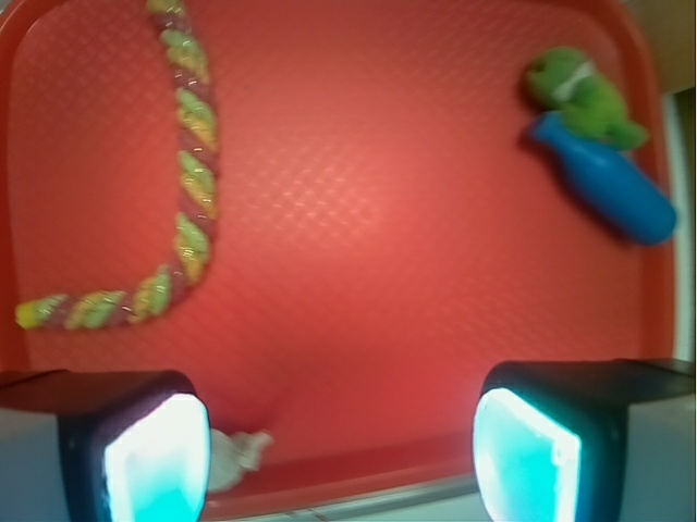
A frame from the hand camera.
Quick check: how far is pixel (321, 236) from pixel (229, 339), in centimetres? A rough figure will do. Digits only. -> 8
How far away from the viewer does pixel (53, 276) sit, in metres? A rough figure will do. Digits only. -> 0.18
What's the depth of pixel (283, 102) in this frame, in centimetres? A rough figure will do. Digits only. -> 19
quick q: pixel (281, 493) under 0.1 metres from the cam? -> No.
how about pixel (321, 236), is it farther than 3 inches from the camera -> Yes.
